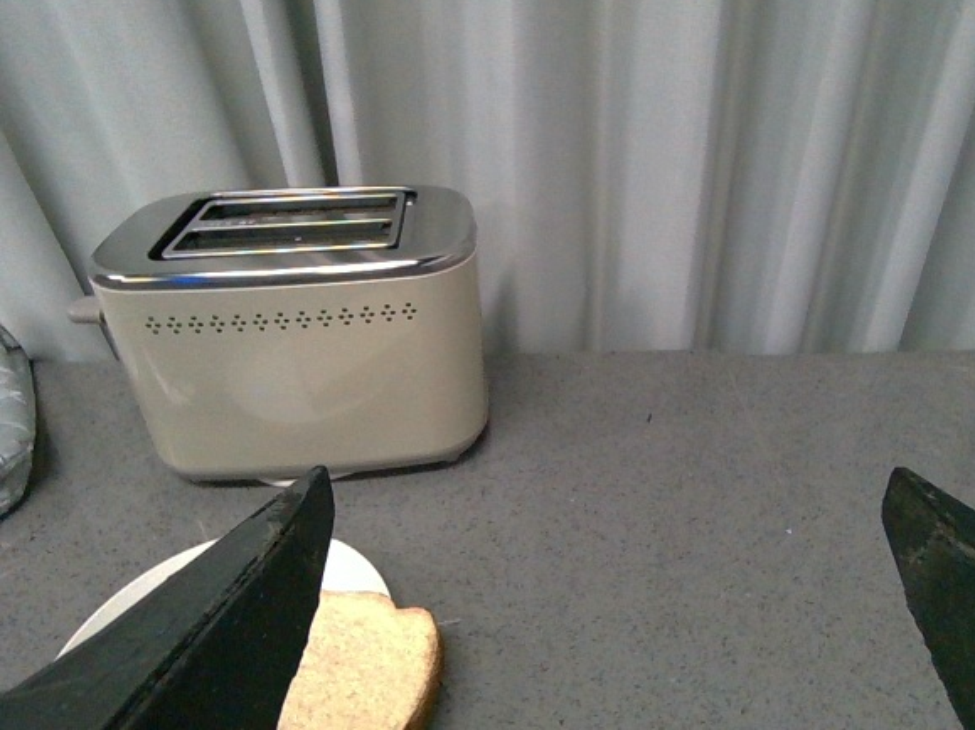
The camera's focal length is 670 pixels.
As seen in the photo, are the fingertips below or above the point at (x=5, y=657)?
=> above
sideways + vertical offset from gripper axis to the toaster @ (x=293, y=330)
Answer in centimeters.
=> 16.7 centimeters left, then 14.4 centimeters down
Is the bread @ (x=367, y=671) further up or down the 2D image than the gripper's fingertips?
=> down
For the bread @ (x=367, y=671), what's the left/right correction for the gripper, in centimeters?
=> 9.7 centimeters left
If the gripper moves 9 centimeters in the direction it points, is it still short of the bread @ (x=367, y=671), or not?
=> yes
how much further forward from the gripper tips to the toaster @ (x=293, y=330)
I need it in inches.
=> 11.8 inches
